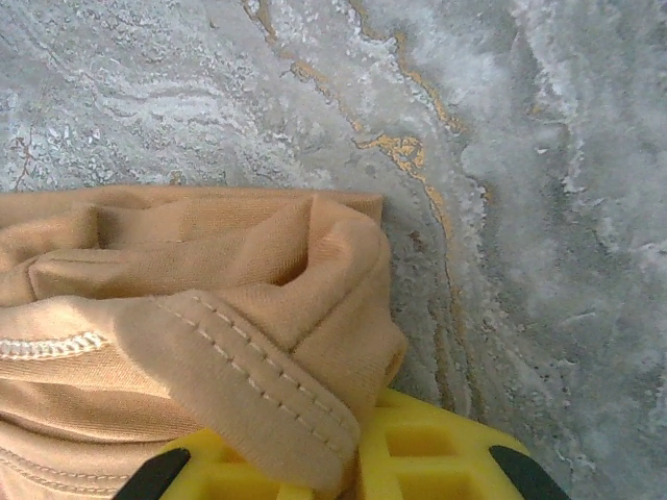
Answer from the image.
Seen from the camera, the surface at (374, 29) lies at a depth of 82 millimeters.
The distance from the camera to the surface at (478, 421) comes out to 83 millimeters.
Between the surface at (59, 202) and the surface at (85, 409), the lens is nearest to the surface at (85, 409).
Seen from the camera, the surface at (490, 400) lies at a depth of 82 millimeters.
Depth-wise, of the surface at (205, 164) and the surface at (421, 142), the nearer is the surface at (421, 142).
